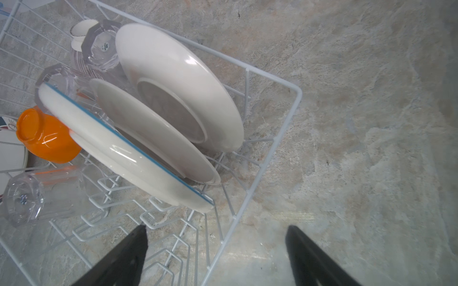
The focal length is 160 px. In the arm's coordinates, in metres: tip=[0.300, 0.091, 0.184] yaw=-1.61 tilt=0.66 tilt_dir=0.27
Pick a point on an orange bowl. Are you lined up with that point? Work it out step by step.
Orange bowl: pixel (42, 132)
Where the gripper would land if it went straight down: (239, 193)
Error right in the image ≈ -0.318 m
Error up in the image ≈ 0.095 m
Image right, in the arm's axes = (cos(yaw), sin(yaw)) = (cos(-1.61), sin(-1.61)) = (-0.039, -0.999)
Image up, in the arm's axes = (-sin(yaw), cos(yaw)) = (0.999, -0.039)
Move = error right × image right + error up × image up = -0.318 × (-0.039, -0.999) + 0.095 × (0.999, -0.039) = (0.107, 0.314) m
New position = tip + move = (0.300, 0.091) + (0.107, 0.314) = (0.407, 0.405) m
Distance to move = √(0.107² + 0.314²) = 0.332 m
Lined up (within 0.02 m)? 0.332 ≥ 0.02, so no
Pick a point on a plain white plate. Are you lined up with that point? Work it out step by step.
Plain white plate: pixel (180, 88)
Where the gripper would land if it went straight down: (239, 193)
Error right in the image ≈ -0.037 m
Error up in the image ≈ 0.103 m
Image right, in the arm's axes = (cos(yaw), sin(yaw)) = (cos(-1.61), sin(-1.61)) = (-0.039, -0.999)
Image up, in the arm's axes = (-sin(yaw), cos(yaw)) = (0.999, -0.039)
Move = error right × image right + error up × image up = -0.037 × (-0.039, -0.999) + 0.103 × (0.999, -0.039) = (0.104, 0.033) m
New position = tip + move = (0.300, 0.091) + (0.104, 0.033) = (0.404, 0.124) m
Distance to move = √(0.104² + 0.033²) = 0.109 m
Lined up (within 0.02 m)? 0.109 ≥ 0.02, so no
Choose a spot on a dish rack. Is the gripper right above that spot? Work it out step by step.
Dish rack: pixel (183, 255)
Where the gripper would land if it went straight down: (239, 193)
Error right in the image ≈ -0.094 m
Error up in the image ≈ -0.097 m
Image right, in the arm's axes = (cos(yaw), sin(yaw)) = (cos(-1.61), sin(-1.61)) = (-0.039, -0.999)
Image up, in the arm's axes = (-sin(yaw), cos(yaw)) = (0.999, -0.039)
Move = error right × image right + error up × image up = -0.094 × (-0.039, -0.999) + (-0.097) × (0.999, -0.039) = (-0.093, 0.098) m
New position = tip + move = (0.300, 0.091) + (-0.093, 0.098) = (0.207, 0.189) m
Distance to move = √((-0.093)² + 0.098²) = 0.135 m
Lined up (within 0.02 m)? 0.135 ≥ 0.02, so no
